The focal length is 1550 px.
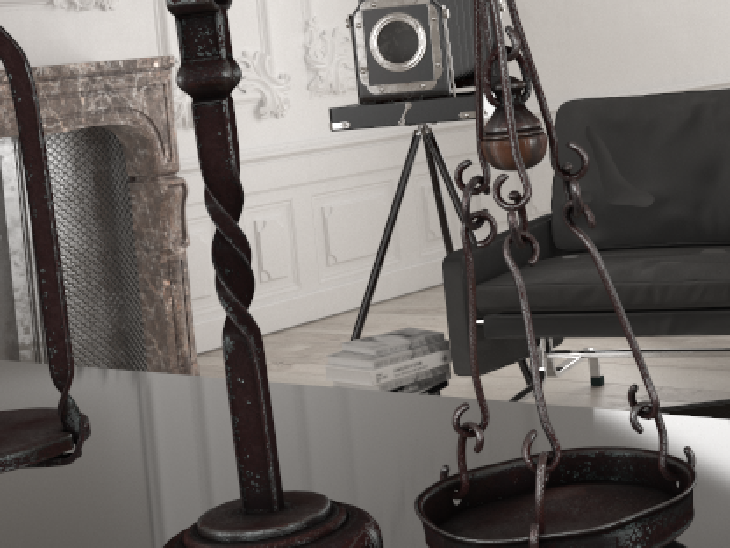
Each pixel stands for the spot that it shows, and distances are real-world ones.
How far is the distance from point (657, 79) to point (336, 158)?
118 inches

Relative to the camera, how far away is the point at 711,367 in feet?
17.5

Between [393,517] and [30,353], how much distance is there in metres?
5.27

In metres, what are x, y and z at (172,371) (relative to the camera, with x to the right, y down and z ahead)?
(-0.71, 0.35, 5.92)

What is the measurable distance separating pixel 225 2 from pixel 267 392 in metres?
0.23

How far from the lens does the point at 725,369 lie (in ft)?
17.3

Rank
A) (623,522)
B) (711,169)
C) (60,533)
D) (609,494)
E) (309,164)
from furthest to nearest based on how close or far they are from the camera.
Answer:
(309,164), (711,169), (60,533), (609,494), (623,522)

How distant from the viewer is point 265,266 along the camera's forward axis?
6.87 meters

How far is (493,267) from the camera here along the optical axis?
458cm

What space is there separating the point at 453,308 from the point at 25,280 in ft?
7.35

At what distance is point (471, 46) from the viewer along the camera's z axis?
17.1ft

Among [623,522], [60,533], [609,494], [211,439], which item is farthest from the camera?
[211,439]

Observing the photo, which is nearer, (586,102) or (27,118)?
(27,118)

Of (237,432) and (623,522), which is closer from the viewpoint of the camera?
(623,522)

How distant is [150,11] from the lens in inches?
250

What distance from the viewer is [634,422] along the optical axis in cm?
90

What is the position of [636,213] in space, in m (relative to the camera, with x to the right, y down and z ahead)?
(0.85, -0.19, 4.86)

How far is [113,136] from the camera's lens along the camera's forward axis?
5.94m

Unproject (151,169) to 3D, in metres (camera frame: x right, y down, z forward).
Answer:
(-0.79, -0.39, 5.81)

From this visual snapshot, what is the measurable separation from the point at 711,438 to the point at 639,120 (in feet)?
12.9

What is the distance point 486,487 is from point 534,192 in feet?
24.6

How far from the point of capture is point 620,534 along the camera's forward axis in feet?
2.69
